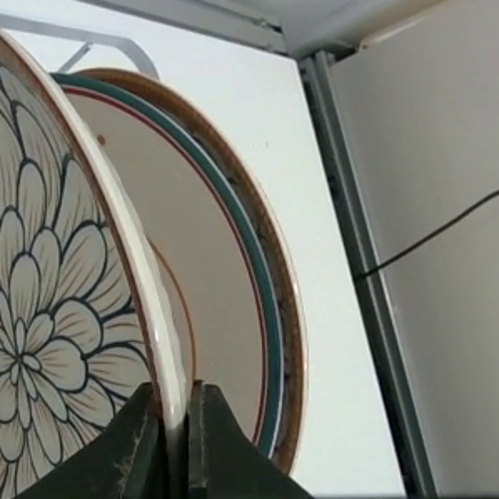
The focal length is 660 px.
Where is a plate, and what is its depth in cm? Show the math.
Pixel: (207, 219)
Opposite edges: (131, 74), (296, 445)
Apparent span = √((296 − 131)² + (445 − 74)²) = 406 px
True span ≈ 13.2 cm
Depth = focal length × true span / apparent span = 660 × 13.2 / 406 = 21.5 cm
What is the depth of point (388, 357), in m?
0.90
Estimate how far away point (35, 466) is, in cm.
18.4
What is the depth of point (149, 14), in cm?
53.1
